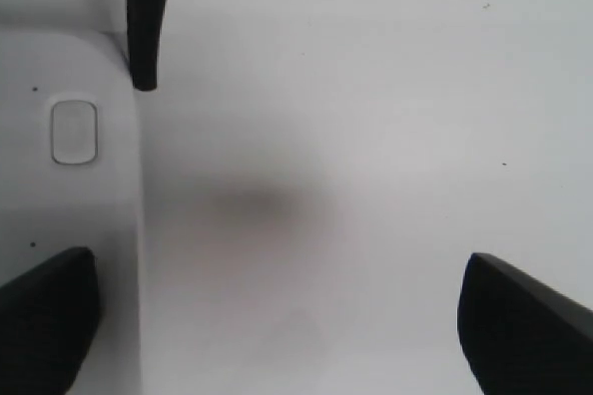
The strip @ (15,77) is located 9 centimeters from the end effector's fingertips.
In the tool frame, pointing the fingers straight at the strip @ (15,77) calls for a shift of 7 centimeters left and 5 centimeters up.
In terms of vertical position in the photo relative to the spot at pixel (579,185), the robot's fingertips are further down.
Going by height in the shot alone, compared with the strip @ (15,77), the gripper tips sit lower.
